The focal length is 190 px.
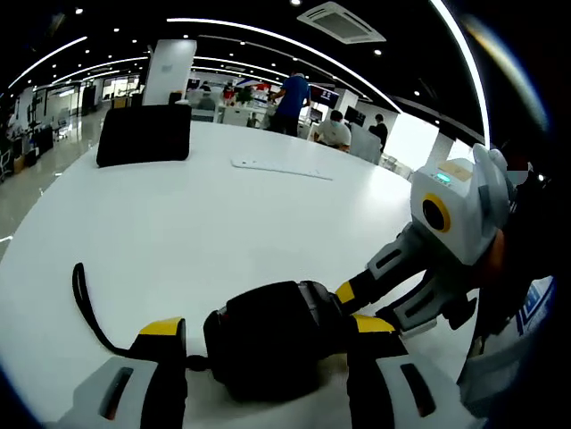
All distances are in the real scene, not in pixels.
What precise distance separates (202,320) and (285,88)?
3.093 meters

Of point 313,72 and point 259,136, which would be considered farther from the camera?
point 313,72

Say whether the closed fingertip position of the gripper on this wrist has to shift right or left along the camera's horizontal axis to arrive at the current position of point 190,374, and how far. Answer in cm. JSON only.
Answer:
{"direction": "left", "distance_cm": 6.7}

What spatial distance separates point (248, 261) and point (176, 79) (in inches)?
221.35

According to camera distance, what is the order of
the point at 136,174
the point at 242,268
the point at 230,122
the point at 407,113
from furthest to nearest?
the point at 407,113 > the point at 230,122 > the point at 136,174 > the point at 242,268

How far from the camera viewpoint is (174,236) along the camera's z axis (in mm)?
204

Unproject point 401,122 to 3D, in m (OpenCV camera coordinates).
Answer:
(4.004, -3.299, 4.391)

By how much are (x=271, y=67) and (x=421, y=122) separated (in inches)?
202.17

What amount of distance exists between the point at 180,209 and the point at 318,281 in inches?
8.16

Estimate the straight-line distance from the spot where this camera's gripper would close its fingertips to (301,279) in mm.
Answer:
97

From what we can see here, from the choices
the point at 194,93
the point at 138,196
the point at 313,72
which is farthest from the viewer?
the point at 313,72

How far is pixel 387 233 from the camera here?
0.367m

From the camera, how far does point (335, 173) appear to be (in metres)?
0.605

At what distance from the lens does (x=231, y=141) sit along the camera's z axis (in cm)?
57.6

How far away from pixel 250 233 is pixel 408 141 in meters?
6.247

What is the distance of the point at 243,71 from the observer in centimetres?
483.5

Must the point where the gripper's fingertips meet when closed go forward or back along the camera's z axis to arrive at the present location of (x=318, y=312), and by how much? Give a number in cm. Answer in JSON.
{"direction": "back", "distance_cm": 3.6}

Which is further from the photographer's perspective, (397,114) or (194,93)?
(397,114)

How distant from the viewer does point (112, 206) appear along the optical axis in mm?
202

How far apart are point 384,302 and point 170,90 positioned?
18.725 ft

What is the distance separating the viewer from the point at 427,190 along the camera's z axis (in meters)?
0.094

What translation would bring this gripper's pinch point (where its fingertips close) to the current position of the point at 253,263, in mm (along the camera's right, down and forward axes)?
(-28, -17, 94)

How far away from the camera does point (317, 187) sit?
0.446m

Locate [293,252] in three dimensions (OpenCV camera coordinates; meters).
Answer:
(0.024, 0.034, 0.242)

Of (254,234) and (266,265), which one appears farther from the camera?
(254,234)

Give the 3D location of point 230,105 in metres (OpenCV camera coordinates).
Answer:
(-0.746, -1.994, 2.625)

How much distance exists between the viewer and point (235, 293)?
173 mm
